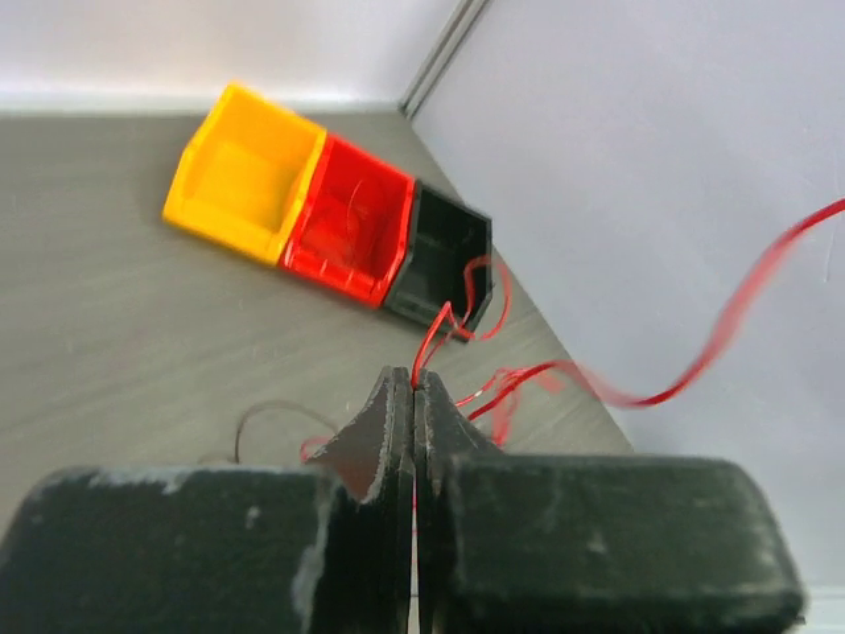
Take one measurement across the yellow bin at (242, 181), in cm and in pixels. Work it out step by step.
Physical size: about 12.4 cm
Opposite edges: (187, 146), (306, 197)
Size in the image = sqrt((306 - 187)^2 + (197 - 146)^2) = 129 px
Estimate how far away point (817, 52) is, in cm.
53.2
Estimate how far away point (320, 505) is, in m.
0.03
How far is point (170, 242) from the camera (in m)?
0.53
